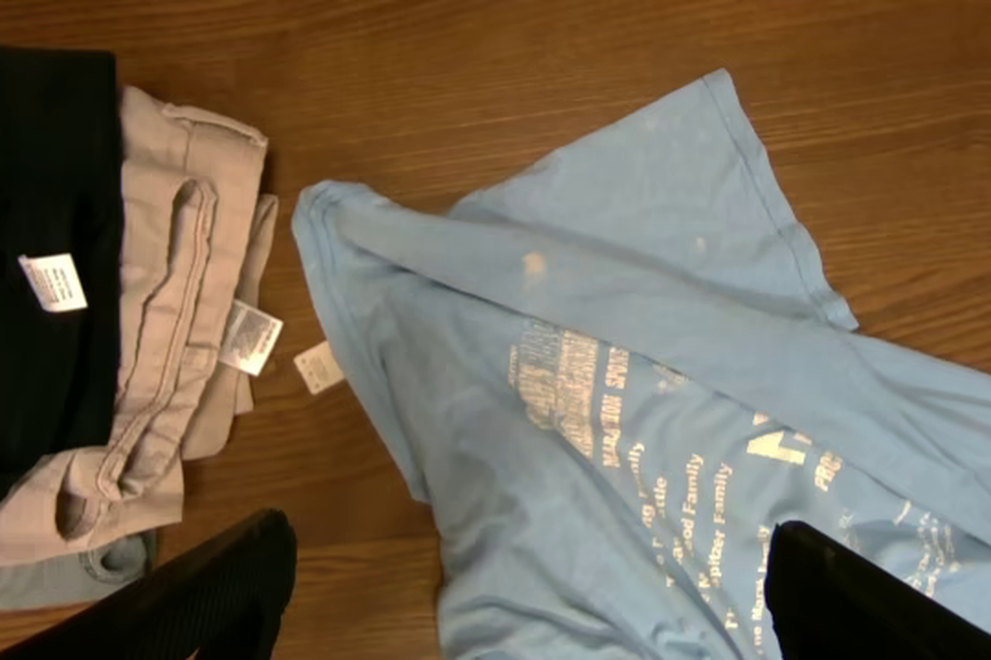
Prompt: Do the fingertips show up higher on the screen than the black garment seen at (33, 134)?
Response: no

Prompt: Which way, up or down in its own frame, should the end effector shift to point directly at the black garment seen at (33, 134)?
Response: up

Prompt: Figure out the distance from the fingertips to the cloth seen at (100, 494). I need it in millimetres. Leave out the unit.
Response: 297

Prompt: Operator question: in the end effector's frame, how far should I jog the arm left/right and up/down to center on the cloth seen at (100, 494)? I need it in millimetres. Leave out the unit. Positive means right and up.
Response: (-216, -130)

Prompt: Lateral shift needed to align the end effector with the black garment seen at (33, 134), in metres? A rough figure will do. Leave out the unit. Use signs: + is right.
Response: -0.24

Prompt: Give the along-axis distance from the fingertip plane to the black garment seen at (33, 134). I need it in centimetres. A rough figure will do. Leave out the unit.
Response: 23

